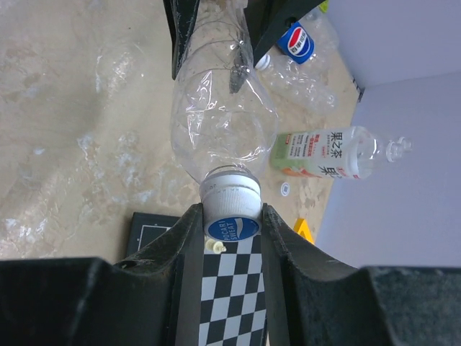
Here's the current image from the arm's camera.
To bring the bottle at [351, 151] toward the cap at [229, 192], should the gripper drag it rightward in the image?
No.
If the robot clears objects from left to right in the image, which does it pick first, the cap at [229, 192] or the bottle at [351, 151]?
The cap.
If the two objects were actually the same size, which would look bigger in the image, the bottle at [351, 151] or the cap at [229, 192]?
The cap.
